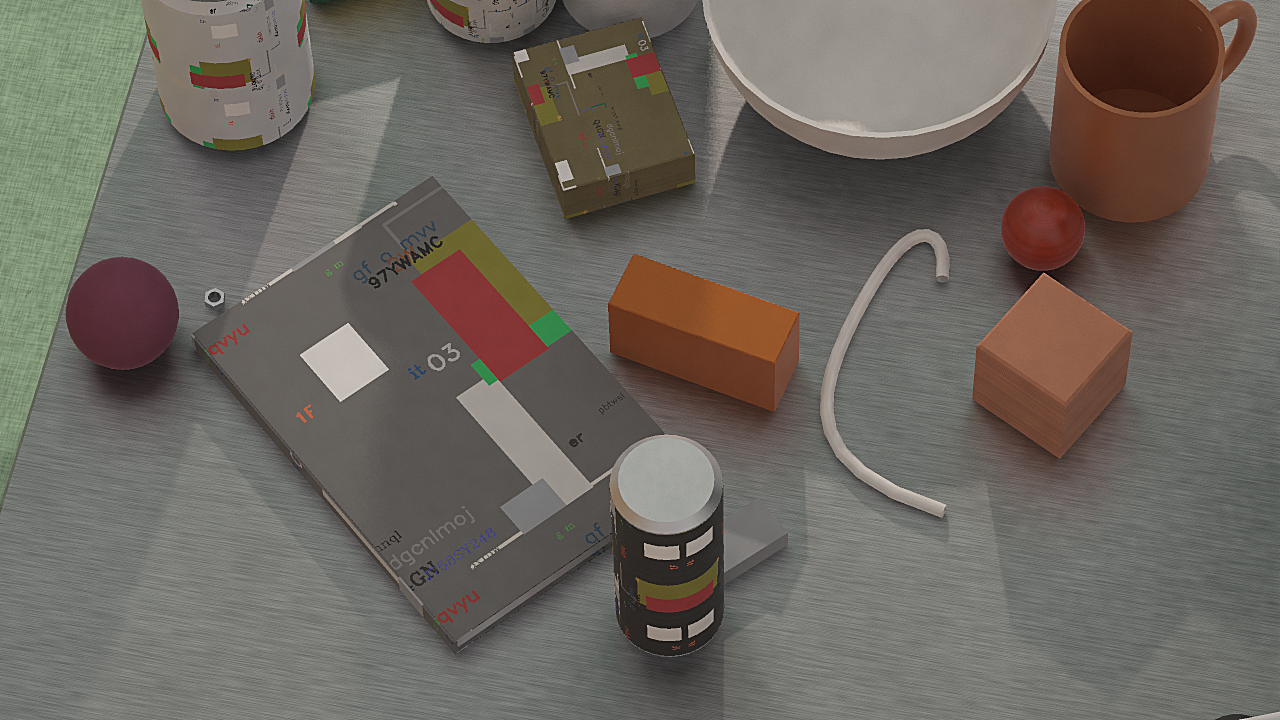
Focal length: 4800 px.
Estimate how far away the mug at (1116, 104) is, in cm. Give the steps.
Physical size ~ 8.1 cm
Edges: (1054, 98), (1215, 114)
Size in pixels = sqrt((1215 - 1054)**2 + (114 - 98)**2) = 162 px
Distance = focal length * physical size / size in pixels = 4800 * 8.1 / 162 = 240.0 cm
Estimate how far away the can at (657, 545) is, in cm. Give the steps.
Physical size ~ 5.2 cm
Edges: (612, 547), (723, 544)
Size in pixels = sqrt((723 - 612)**2 + (547 - 544)**2) = 111 px
Distance = focal length * physical size / size in pixels = 4800 * 5.2 / 111 = 224.9 cm
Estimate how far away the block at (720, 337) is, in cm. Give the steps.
Physical size ~ 9.9 cm
Edges: (611, 298), (796, 365)
Size in pixels = sqrt((796 - 611)**2 + (365 - 298)**2) = 197 px
Distance = focal length * physical size / size in pixels = 4800 * 9.9 / 197 = 241.2 cm
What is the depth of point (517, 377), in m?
2.41
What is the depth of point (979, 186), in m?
2.47
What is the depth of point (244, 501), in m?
2.39
